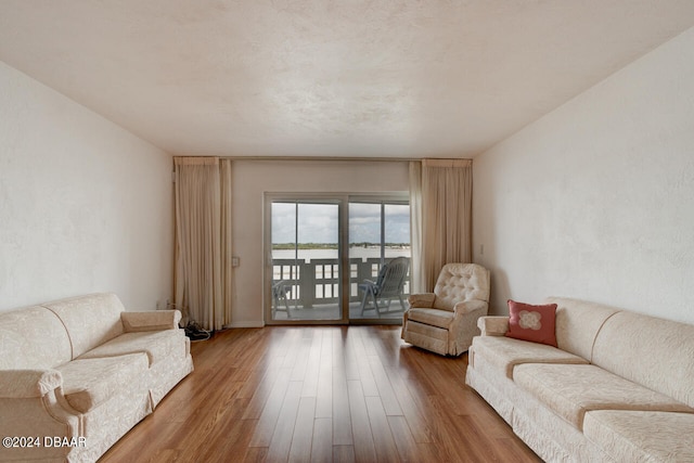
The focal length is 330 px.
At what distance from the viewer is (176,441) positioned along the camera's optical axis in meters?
2.15

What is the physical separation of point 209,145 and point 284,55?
252 centimetres

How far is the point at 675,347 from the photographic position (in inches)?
72.5

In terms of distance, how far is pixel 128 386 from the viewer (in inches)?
88.3

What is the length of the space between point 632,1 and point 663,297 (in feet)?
5.72

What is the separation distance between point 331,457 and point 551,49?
9.46 feet

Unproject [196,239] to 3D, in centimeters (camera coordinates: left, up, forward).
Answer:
(216, -11, 479)

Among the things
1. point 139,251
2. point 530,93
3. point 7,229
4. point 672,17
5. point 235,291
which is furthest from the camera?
point 235,291

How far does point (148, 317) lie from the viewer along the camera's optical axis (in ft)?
10.3

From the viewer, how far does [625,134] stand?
7.82 ft

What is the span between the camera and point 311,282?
16.8 feet

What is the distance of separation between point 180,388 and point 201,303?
6.50 feet

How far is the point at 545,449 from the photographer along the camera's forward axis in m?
1.92

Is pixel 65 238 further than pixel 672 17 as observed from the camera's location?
Yes

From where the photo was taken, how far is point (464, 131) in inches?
149

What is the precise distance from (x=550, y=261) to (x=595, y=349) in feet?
3.41

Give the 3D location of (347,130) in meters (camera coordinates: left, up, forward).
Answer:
(-0.01, 1.13, 3.73)

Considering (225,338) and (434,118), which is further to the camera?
(225,338)

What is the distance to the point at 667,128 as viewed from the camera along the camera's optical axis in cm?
209

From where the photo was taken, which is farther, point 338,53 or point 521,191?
point 521,191

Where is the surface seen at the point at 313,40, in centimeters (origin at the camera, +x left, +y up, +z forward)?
(20, 117, 204)

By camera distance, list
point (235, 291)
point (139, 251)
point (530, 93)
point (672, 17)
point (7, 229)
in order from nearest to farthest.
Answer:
point (672, 17)
point (7, 229)
point (530, 93)
point (139, 251)
point (235, 291)

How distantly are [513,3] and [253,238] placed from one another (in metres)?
4.20
